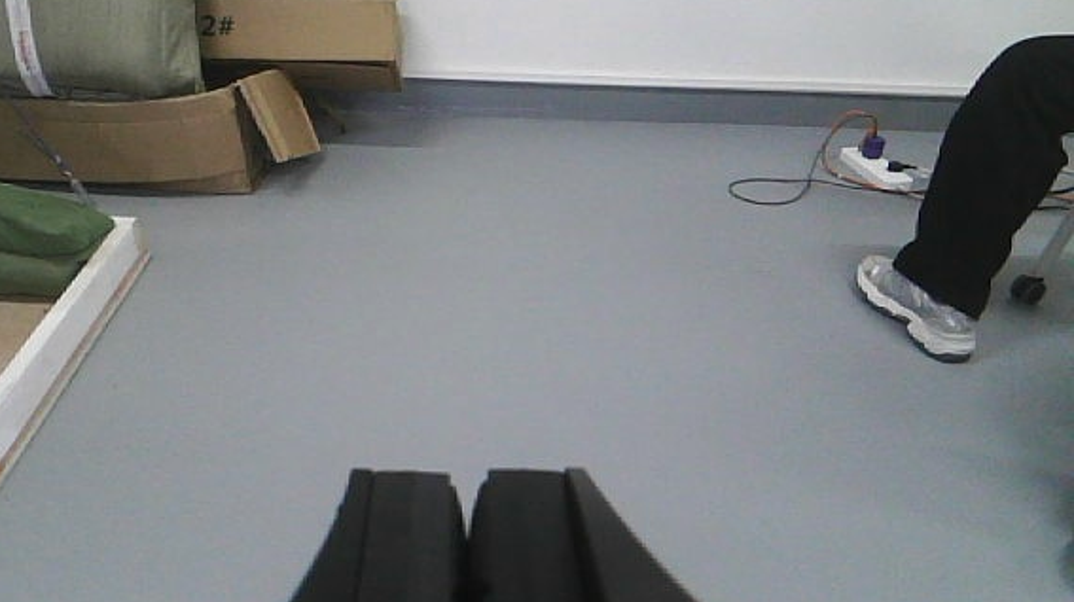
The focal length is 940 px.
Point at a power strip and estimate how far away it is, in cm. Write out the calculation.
Pixel: (870, 169)
Opposite edges: (840, 157), (912, 185)
Size in pixels = sqrt((912 - 840)^2 + (185 - 157)^2) = 77 px
Real size: about 19.3 cm
Distance = focal length * real size / size in pixels = 940 * 19.3 / 77 = 235.6 cm
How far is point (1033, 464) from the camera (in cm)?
150.1
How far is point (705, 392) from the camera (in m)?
1.643
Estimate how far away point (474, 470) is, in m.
1.452
